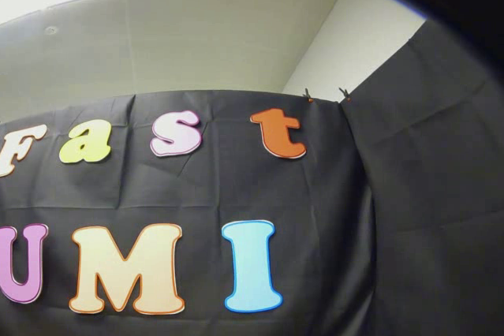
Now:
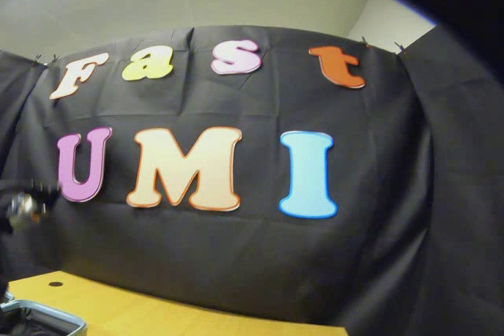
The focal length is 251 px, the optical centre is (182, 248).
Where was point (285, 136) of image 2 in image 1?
[226, 229]
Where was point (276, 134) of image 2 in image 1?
[217, 227]
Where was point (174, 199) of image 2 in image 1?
[118, 306]
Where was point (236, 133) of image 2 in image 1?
[176, 230]
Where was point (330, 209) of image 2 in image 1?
[276, 299]
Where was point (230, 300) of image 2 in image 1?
out of view
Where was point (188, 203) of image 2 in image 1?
[133, 309]
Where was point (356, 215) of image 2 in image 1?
[302, 300]
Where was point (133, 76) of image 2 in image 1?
[70, 158]
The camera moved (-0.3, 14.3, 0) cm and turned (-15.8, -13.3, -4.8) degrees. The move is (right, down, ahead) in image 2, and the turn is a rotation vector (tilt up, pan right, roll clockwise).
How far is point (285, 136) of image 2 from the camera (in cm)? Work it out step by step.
In image 1: (226, 229)
Lens distortion: too large to triangulate
Depth ≈ 66.2 cm
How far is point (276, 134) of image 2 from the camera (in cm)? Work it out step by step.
In image 1: (217, 227)
Lens distortion: too large to triangulate
Depth ≈ 67.0 cm
